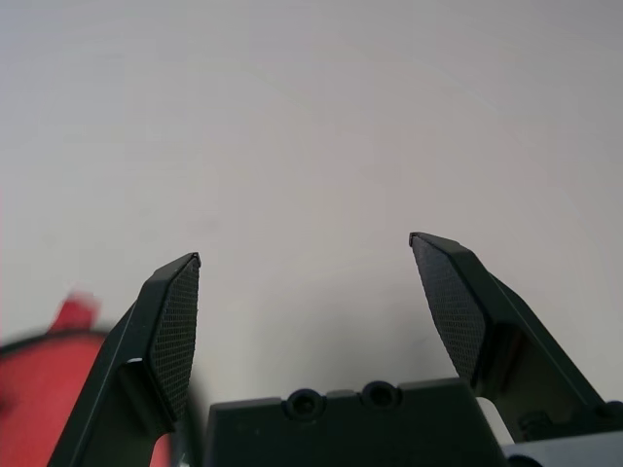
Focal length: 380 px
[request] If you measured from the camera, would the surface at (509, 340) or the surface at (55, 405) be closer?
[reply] surface at (509, 340)
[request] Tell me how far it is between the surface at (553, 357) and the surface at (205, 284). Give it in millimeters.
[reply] 222
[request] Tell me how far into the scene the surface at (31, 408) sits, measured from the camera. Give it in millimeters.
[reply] 216
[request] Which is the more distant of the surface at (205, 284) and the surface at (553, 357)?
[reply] surface at (205, 284)
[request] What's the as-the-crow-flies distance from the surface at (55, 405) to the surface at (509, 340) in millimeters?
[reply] 242
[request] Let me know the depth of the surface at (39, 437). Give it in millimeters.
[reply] 208
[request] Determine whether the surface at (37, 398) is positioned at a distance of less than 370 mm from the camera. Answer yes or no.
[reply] Yes
